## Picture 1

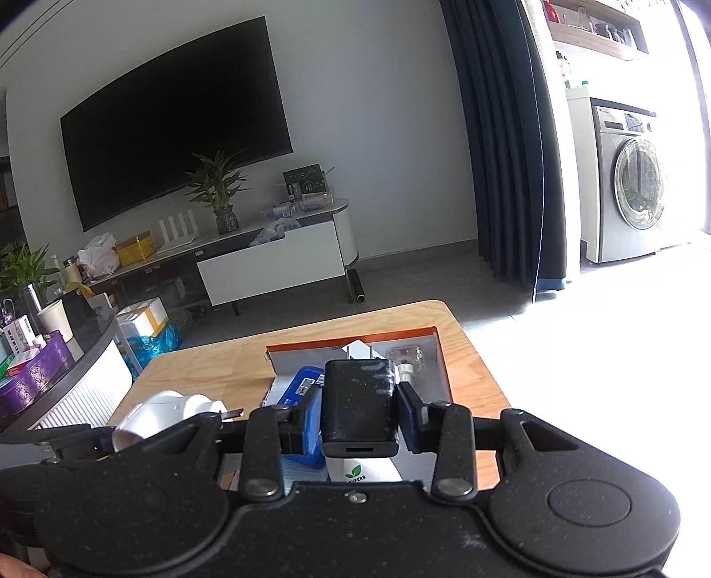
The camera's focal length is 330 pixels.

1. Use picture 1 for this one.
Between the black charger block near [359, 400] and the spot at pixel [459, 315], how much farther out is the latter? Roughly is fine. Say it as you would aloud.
one hundred ten centimetres
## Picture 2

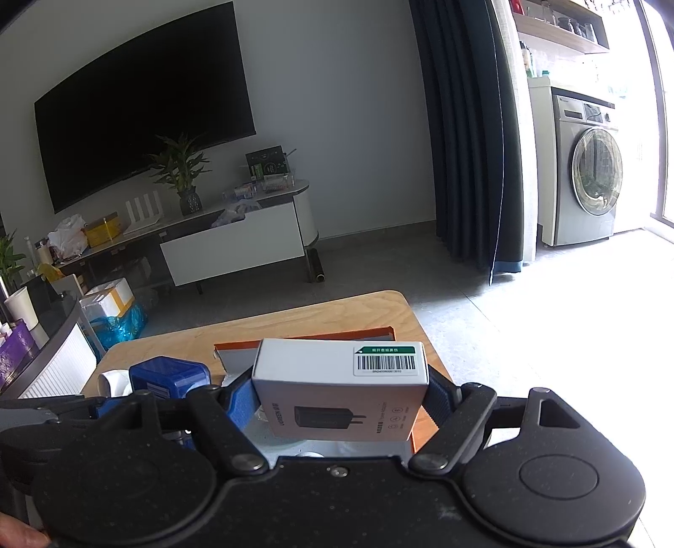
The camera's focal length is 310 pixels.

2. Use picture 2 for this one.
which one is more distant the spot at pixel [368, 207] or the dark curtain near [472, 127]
the spot at pixel [368, 207]
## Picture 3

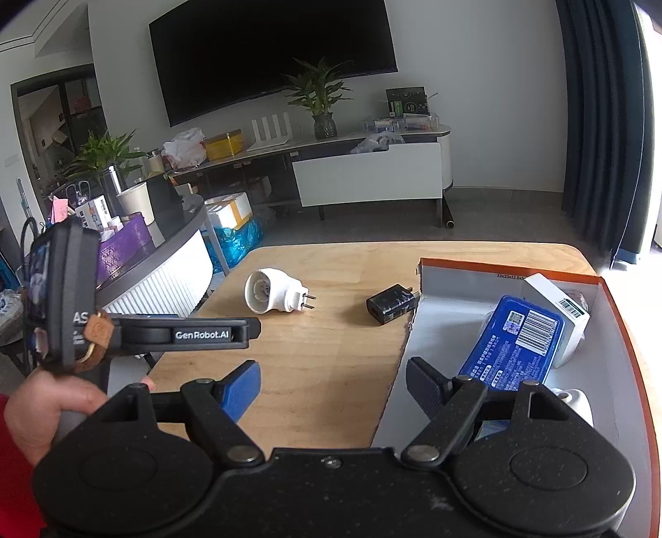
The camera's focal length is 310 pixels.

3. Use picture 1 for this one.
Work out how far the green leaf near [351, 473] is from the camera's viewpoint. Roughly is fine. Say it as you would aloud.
twenty-three centimetres
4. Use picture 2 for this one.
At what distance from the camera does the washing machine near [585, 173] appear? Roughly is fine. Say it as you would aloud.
one hundred fifteen centimetres
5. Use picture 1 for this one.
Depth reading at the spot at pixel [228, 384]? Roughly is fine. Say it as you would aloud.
forty-five centimetres
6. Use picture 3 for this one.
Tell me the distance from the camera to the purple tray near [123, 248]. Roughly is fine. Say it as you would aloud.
forty-eight centimetres
